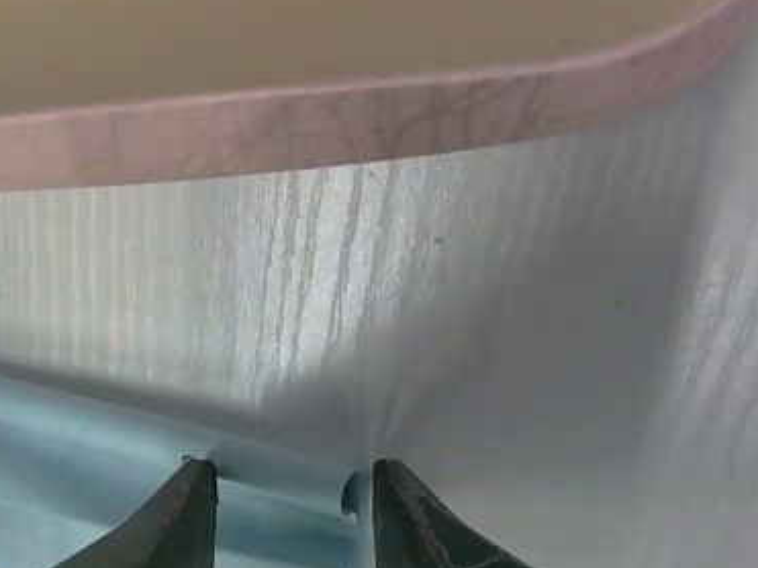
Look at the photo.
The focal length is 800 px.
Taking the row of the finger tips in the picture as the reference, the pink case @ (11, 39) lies above it.
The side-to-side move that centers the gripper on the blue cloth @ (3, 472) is 67 mm to the left.
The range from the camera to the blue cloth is 181 mm.
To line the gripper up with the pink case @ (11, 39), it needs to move 48 mm to the left.
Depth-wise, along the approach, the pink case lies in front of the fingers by 51 mm.
